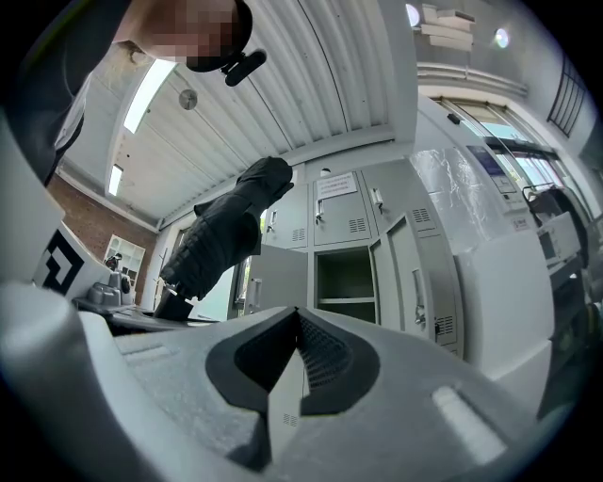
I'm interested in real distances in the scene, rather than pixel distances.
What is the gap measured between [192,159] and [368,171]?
7.833 ft

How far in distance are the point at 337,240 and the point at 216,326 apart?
0.61 meters

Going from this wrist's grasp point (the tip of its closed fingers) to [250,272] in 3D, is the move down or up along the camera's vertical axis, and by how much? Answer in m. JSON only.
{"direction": "down", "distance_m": 0.075}

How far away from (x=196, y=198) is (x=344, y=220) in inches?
119.20

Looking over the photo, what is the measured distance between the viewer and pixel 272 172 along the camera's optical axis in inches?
7.81

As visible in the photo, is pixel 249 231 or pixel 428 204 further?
pixel 428 204

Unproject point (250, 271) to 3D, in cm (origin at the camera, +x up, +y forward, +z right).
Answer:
(-12.5, 51.7, -19.6)

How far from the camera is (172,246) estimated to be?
2.75 m

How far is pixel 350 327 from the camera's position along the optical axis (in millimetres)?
72

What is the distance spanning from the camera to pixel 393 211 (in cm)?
57.3

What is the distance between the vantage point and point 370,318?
0.76 meters

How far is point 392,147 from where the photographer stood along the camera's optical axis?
125.5 cm

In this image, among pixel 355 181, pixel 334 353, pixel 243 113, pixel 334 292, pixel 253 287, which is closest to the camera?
pixel 334 353

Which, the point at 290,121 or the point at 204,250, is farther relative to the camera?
the point at 290,121

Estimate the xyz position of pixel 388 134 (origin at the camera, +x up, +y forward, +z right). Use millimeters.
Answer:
(1156, 1213, 960)

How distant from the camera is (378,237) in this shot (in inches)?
19.08

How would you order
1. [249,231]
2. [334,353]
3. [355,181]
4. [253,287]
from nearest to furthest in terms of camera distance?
[334,353] < [249,231] < [253,287] < [355,181]

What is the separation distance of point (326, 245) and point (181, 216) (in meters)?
3.55

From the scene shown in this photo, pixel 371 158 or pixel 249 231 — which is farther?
pixel 371 158

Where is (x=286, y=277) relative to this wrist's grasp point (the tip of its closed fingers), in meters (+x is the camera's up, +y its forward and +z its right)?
(-0.107, 0.471, -0.054)

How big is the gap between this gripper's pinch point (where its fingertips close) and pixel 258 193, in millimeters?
145

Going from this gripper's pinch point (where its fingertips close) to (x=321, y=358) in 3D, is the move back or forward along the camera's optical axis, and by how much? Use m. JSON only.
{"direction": "back", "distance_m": 0.038}

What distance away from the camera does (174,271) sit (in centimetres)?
10.6

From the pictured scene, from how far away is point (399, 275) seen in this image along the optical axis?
371mm

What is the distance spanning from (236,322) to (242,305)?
5.703 feet

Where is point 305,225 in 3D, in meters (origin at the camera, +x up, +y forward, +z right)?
(0.070, 0.738, 0.022)
